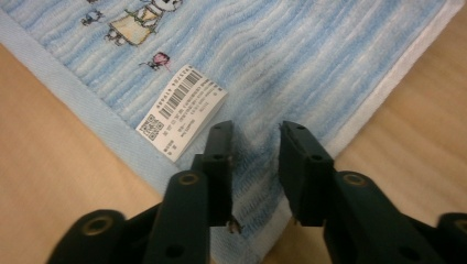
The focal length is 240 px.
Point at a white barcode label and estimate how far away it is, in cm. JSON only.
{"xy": [182, 110], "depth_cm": 11.8}
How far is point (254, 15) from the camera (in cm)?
12.6
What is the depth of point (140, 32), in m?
0.135
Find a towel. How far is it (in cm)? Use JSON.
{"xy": [307, 54], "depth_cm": 11.6}
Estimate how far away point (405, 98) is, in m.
0.124
